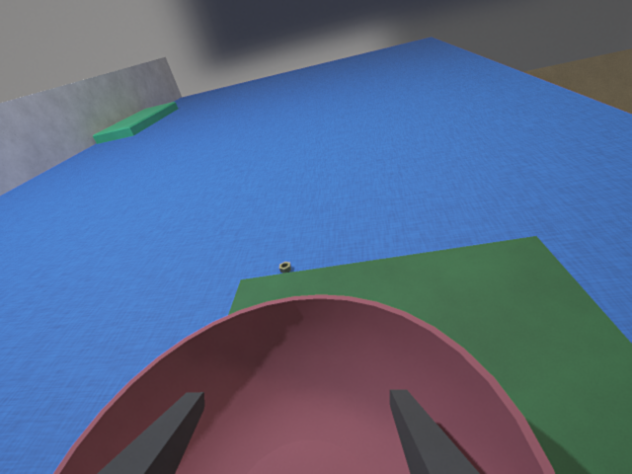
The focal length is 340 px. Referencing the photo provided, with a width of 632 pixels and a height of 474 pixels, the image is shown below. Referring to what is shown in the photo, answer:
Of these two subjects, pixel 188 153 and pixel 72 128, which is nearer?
pixel 188 153

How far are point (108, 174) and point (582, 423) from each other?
32.60 inches

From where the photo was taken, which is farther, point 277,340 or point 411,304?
point 411,304

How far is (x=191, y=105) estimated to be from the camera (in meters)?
1.323

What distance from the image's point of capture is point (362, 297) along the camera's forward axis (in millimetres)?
252

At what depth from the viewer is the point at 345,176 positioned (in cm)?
44.4

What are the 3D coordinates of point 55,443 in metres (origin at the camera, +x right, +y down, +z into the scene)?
(-0.158, 0.126, 0.210)

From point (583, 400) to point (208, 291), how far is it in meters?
0.263

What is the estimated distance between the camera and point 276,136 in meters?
0.675

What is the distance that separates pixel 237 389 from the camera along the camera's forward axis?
0.188 meters

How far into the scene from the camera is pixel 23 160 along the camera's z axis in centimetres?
84.7

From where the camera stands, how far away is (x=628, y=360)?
0.173m

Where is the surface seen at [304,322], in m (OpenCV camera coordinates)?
(-0.006, 0.048, 0.192)

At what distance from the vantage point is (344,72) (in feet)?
3.763

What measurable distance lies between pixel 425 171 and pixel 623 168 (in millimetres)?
179

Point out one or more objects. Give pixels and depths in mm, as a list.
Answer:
- nut (284,267): 307 mm

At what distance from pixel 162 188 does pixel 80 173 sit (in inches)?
14.50

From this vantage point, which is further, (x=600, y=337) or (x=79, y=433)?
(x=79, y=433)
